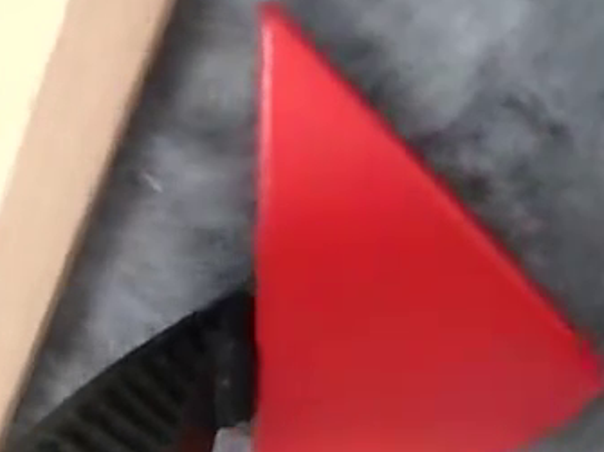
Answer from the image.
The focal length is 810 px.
**Question:** Tell me the distance from the camera to the tray @ 35,171. Answer in a sentence.
**Answer:** The camera is separated from the tray @ 35,171 by 0.099 m.

**Question:** Is the separation between the red triangle @ 383,343 and the camera under 0.23 m? Answer yes or no.
**Answer:** Yes

**Question:** The surface at 527,135 is how far from the camera? Answer in a sentence.
**Answer:** The surface at 527,135 sits 0.104 m from the camera.

**Question:** i need the depth for the surface at 448,227
Answer in a sentence.
**Answer:** From the viewpoint of this photo, the surface at 448,227 is 0.102 m away.

**Question:** How far is the surface at 527,135 to the tray @ 35,171? Answer in a sentence.
**Answer:** The distance of the surface at 527,135 from the tray @ 35,171 is about 0.062 m.

